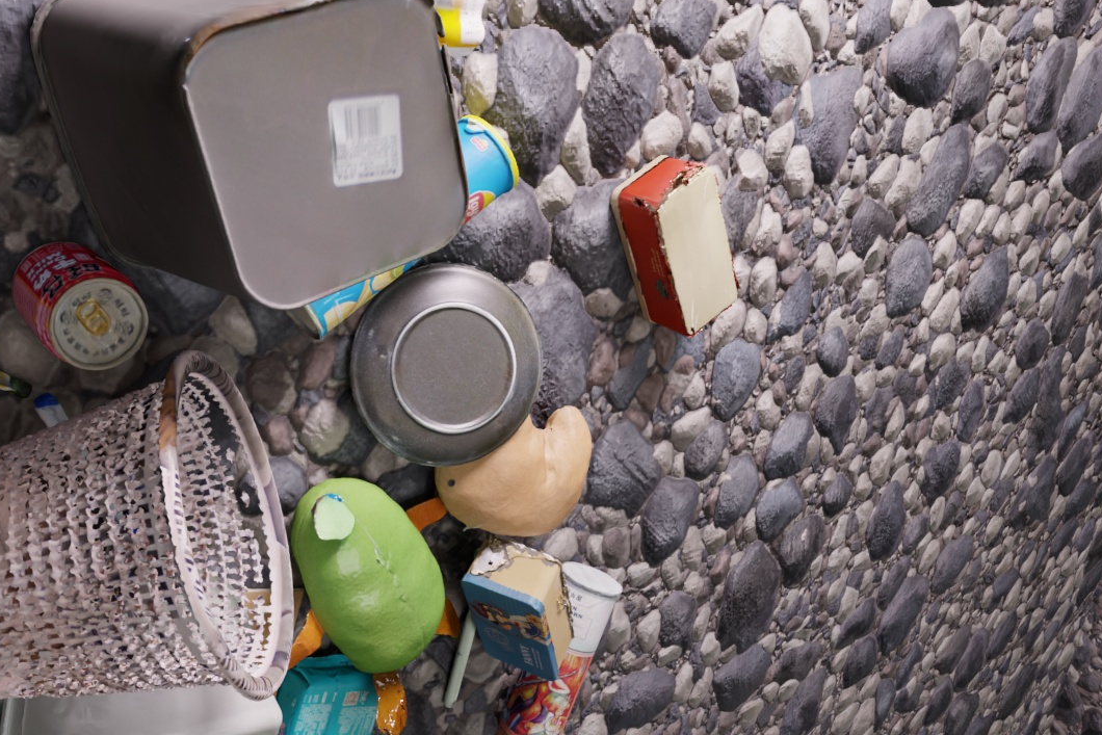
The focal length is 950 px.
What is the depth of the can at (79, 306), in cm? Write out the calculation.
Opposite edges: (29, 253), (133, 356)
True span across the view ≈ 9.6 cm
Span in pixels = sqrt((133 - 29)^2 + (356 - 253)^2) = 146 px
Distance = focal length * true span / span in pixels = 950 * 9.6 / 146 = 62.5 cm
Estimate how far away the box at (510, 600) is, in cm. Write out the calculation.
Opposite edges: (517, 542), (517, 668)
True span across the view ≈ 12.7 cm
Span in pixels = 668 - 542 = 126 px
Distance = focal length * true span / span in pixels = 950 * 12.7 / 126 = 95.8 cm
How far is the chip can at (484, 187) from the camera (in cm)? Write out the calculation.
Opposite edges: (499, 133), (315, 339)
True span across the view ≈ 21.7 cm
Span in pixels = sqrt((499 - 315)^2 + (339 - 133)^2) = 276 px
Distance = focal length * true span / span in pixels = 950 * 21.7 / 276 = 74.7 cm
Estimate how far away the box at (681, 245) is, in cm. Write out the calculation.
Opposite edges: (655, 160), (703, 328)
True span across the view ≈ 17.4 cm
Span in pixels = sqrt((703 - 655)^2 + (328 - 160)^2) = 175 px
Distance = focal length * true span / span in pixels = 950 * 17.4 / 175 = 94.5 cm
